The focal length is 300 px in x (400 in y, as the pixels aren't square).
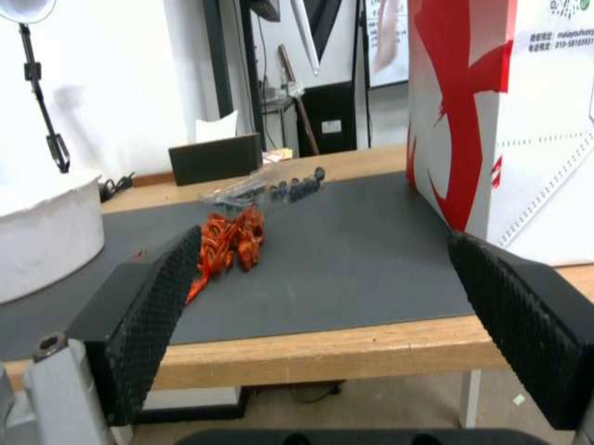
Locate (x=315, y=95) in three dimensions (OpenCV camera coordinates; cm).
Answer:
(14.9, -89.1, 273.5)

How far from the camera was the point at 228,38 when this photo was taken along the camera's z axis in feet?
3.555

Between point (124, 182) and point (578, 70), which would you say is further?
point (124, 182)

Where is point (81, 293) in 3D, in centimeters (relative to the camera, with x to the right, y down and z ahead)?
(-28.2, 6.6, 38.2)

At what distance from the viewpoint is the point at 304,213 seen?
0.498m

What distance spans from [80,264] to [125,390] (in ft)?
1.531

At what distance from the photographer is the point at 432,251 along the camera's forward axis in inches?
13.39

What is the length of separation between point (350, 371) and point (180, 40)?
86.5 centimetres

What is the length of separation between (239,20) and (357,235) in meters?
1.115

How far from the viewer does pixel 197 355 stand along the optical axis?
10.15 inches

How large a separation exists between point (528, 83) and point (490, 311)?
0.223m

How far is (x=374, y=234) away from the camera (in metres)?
0.399

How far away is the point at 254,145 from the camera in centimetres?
76.7

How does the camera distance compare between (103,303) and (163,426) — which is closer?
(103,303)

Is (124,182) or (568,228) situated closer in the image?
(568,228)

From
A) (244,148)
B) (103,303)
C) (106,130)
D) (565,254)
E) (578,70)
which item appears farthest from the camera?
(106,130)

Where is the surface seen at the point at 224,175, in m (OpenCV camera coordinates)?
(-0.198, -0.097, 0.788)

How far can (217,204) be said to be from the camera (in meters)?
0.595

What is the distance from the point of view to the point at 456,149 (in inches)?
12.42

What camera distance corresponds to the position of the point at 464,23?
0.277m

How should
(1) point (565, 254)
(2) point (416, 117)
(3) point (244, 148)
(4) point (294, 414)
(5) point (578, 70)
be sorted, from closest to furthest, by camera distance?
(5) point (578, 70) → (1) point (565, 254) → (2) point (416, 117) → (3) point (244, 148) → (4) point (294, 414)

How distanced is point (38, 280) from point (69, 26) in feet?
2.137

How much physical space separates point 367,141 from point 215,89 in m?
2.064
